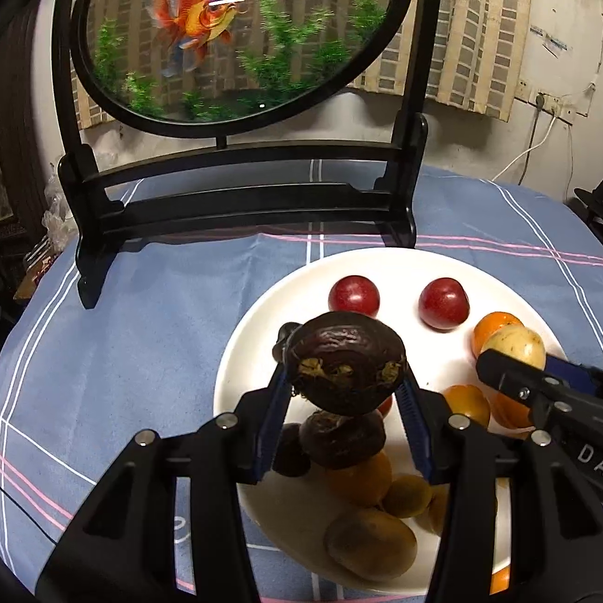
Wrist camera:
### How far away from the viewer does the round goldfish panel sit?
15.8 centimeters

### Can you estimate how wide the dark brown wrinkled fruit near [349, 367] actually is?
4.4 centimeters

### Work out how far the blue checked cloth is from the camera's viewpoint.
18.0 centimeters

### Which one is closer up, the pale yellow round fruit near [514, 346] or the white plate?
the pale yellow round fruit

